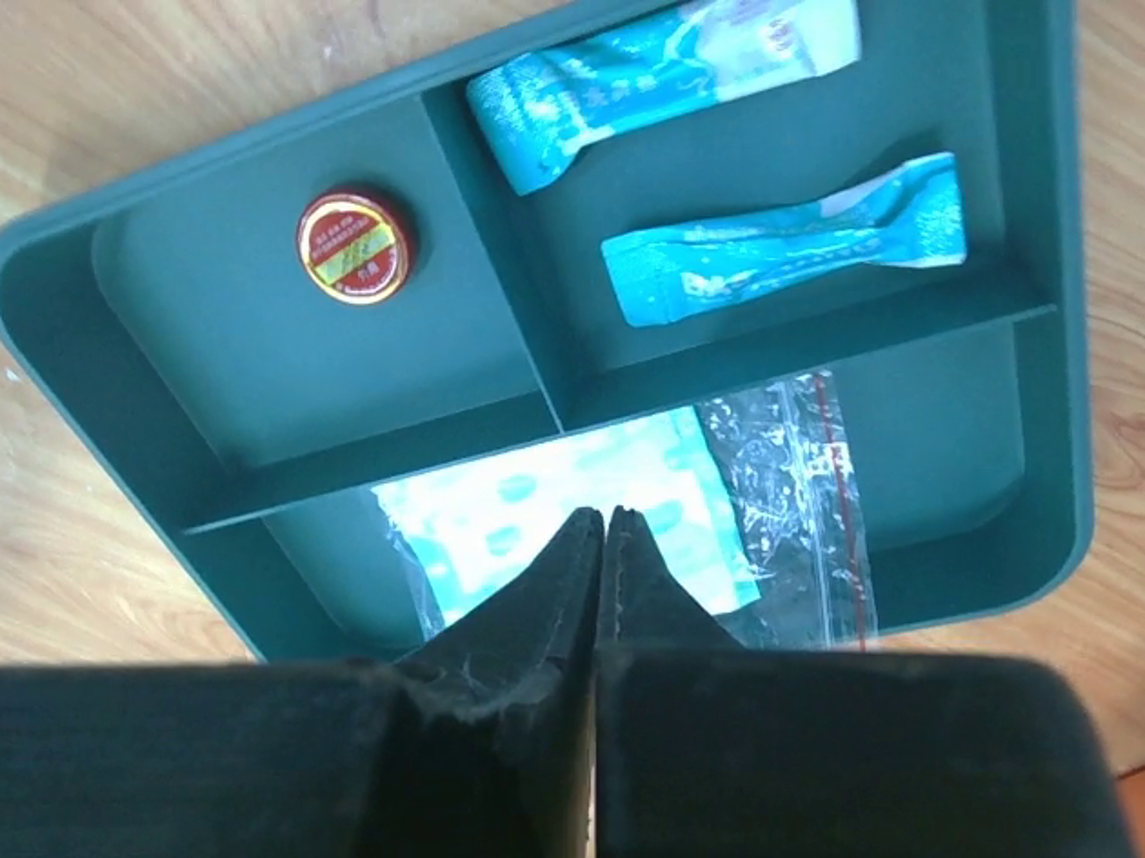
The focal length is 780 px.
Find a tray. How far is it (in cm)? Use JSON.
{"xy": [255, 395], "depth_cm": 20.0}
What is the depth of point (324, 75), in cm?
15.9
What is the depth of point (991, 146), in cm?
15.7
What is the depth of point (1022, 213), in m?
0.156
